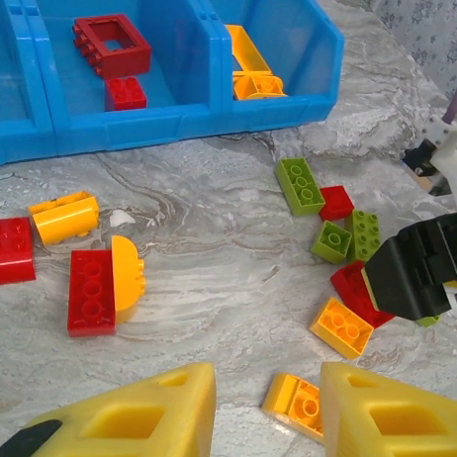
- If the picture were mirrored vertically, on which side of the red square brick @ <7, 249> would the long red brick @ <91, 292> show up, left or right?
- Right
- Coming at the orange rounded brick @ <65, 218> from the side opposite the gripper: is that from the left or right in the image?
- Left
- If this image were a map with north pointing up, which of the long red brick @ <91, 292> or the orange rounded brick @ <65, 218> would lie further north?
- The orange rounded brick
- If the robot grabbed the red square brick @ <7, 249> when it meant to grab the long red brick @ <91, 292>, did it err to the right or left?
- Left
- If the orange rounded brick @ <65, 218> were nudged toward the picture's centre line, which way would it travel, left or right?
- Right
